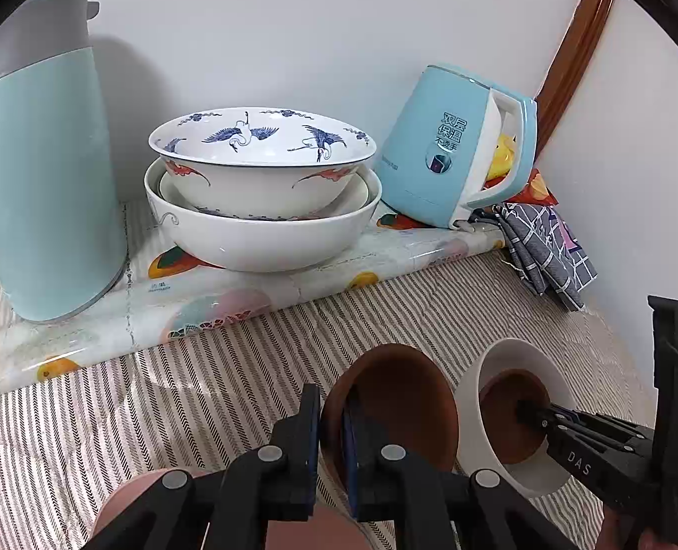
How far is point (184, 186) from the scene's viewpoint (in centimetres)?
17.9

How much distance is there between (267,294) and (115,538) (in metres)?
0.185

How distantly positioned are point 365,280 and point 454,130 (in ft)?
0.672

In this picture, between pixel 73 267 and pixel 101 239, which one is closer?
pixel 73 267

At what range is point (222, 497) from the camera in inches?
2.09

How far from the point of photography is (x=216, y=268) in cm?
23.4

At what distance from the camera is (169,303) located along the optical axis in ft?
0.597

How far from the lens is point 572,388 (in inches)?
10.99

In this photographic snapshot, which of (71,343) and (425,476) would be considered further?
(71,343)

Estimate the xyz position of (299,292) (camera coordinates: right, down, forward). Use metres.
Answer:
(-0.029, 0.013, 0.226)

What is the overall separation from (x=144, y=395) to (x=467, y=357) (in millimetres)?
264

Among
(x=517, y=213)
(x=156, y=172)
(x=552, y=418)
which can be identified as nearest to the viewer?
(x=552, y=418)

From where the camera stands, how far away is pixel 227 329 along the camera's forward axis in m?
0.208

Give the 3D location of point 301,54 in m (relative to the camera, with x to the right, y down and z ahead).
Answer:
(-0.037, -0.242, 0.268)

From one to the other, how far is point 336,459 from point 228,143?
293 mm

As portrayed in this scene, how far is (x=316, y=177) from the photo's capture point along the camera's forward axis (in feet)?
0.604

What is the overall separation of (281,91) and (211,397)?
305 mm

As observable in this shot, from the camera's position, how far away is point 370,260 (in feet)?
0.879

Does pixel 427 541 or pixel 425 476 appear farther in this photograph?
pixel 425 476

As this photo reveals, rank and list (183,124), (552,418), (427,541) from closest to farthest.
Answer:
(427,541) < (552,418) < (183,124)

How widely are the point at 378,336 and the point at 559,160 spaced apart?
69.5 cm

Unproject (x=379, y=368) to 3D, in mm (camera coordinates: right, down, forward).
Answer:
(17, 39, 125)

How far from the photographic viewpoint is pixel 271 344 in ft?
0.693
